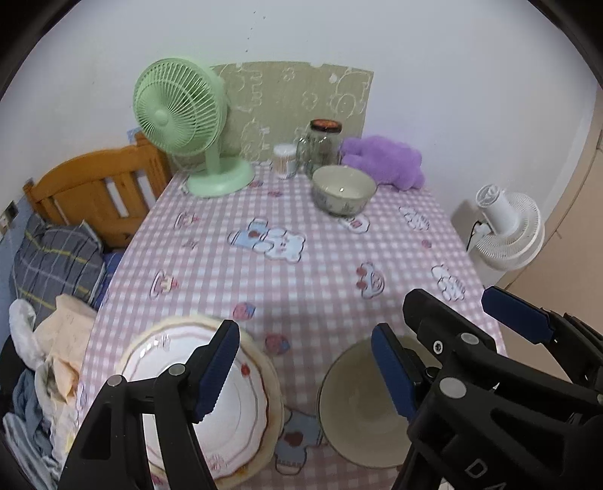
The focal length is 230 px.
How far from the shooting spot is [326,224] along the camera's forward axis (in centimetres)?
43.0

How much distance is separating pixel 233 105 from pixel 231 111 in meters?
0.016

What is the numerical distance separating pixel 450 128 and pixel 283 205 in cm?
53.7

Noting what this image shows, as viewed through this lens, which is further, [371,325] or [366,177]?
[366,177]

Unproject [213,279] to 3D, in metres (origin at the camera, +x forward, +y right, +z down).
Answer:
(0.337, -0.139, 0.025)

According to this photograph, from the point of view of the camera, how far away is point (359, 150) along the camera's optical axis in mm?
518

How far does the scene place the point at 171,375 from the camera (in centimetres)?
7.0

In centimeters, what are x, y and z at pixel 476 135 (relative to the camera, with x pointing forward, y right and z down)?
(48.2, 53.3, -39.6)

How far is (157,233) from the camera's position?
0.393 meters

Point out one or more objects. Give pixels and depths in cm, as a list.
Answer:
- olive bowl (358, 422): 17.3 cm

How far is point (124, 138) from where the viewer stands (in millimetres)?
466

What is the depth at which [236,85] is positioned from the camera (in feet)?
1.378

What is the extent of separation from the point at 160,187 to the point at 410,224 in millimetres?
692

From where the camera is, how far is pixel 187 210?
1.445 feet

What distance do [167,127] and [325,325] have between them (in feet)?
1.385

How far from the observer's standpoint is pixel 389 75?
0.396 m

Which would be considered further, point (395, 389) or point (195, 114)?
point (195, 114)

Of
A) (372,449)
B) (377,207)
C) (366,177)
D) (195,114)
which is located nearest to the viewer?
(372,449)
